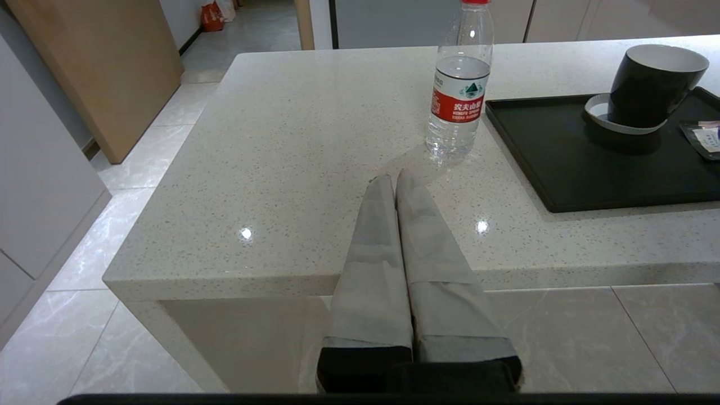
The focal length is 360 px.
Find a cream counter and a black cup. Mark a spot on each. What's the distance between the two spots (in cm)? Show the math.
Cream counter: pixel (309, 140), depth ~ 53.4 cm
Black cup: pixel (652, 84), depth ~ 44.7 cm
Gap across the image ~ 44.9 cm
Depth gap = 53.4 - 44.7 = 8.7 cm
Distance = sqrt(gap across the image**2 + depth gap**2) = sqrt(44.9**2 + 8.7**2) = 45.7 cm
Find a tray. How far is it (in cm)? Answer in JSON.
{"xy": [590, 169], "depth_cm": 45.4}
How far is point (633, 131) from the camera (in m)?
0.50
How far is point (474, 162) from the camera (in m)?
0.48
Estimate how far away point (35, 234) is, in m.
1.48
